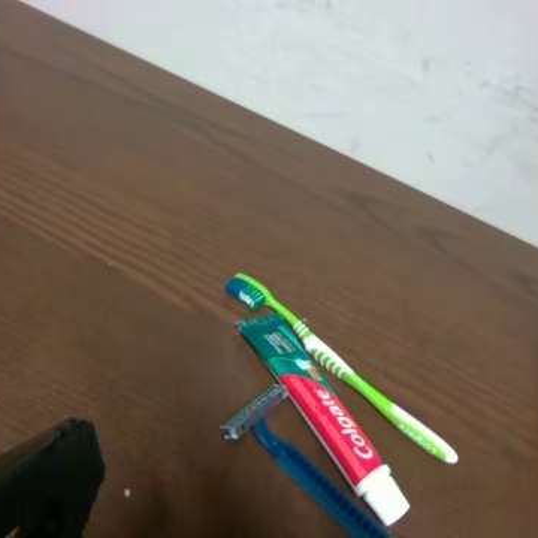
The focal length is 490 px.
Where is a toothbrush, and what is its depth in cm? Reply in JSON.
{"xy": [244, 286], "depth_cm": 33.3}
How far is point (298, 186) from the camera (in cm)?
49.2
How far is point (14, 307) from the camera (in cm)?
26.5
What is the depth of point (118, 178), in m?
0.391
